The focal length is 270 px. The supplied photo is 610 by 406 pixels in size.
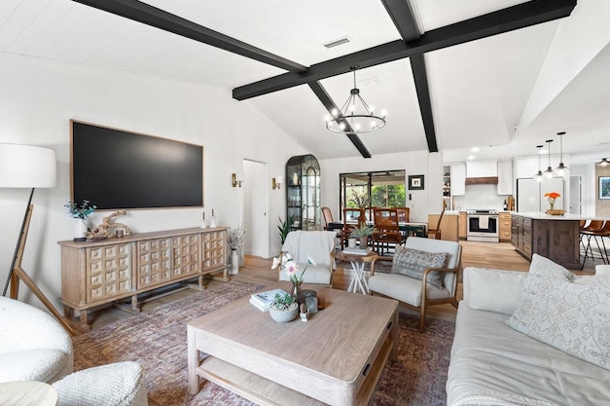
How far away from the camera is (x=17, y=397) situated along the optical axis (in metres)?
0.94

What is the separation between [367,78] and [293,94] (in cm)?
138

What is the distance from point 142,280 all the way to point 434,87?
4942 millimetres

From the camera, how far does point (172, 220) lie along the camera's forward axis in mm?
3940

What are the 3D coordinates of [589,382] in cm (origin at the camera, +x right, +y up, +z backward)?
(124, -78, -120)

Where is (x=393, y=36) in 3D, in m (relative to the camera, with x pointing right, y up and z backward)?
(1.07, 2.02, -3.29)

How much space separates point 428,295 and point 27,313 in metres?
2.99

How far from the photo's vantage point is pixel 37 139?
2.68 metres

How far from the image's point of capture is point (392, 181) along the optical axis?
24.1 ft

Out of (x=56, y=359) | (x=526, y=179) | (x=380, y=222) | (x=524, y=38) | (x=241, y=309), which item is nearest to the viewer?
(x=56, y=359)

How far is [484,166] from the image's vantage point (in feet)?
27.3

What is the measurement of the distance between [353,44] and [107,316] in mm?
4291

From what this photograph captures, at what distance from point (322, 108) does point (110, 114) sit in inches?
137

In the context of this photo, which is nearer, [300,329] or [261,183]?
[300,329]

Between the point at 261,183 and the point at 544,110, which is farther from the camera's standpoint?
the point at 261,183

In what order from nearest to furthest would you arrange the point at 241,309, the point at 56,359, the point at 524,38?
the point at 56,359
the point at 241,309
the point at 524,38

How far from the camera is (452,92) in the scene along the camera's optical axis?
4.41 m

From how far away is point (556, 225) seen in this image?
479 centimetres

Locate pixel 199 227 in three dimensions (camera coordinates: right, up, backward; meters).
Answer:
(-1.64, -0.38, -4.22)

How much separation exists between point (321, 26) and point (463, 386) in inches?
126

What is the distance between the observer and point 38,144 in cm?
269

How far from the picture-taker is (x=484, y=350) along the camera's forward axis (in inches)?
56.4

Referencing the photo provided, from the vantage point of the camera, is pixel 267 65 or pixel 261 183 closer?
pixel 267 65
